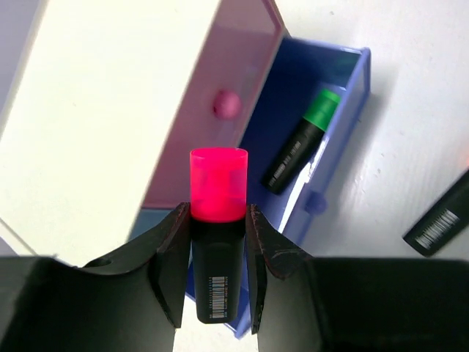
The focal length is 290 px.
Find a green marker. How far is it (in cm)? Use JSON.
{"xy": [300, 143], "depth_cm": 26.2}
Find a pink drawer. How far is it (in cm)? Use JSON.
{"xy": [213, 81], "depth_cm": 17.3}
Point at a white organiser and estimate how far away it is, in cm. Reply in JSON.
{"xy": [103, 110], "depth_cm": 18.2}
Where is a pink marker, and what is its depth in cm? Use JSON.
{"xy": [218, 193], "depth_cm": 12.8}
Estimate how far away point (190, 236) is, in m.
0.137
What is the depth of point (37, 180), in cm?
20.6
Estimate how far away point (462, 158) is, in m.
0.223
